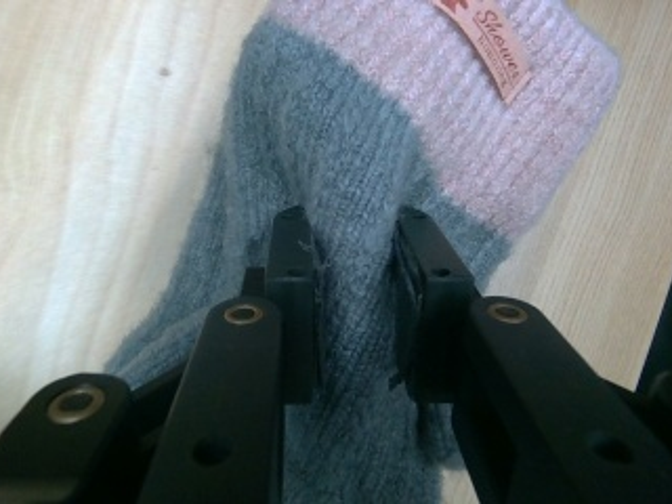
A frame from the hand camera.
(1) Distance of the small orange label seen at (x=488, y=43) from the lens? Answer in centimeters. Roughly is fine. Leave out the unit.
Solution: 12
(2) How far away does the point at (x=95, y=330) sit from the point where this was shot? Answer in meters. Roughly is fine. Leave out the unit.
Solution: 0.18
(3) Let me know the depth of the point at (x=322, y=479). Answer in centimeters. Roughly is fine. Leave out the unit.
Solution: 10
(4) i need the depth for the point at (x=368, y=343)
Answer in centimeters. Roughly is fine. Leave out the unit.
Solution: 10
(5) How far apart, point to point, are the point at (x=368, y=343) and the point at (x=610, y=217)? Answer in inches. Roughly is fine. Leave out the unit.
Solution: 6
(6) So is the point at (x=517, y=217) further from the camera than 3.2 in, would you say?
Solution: Yes
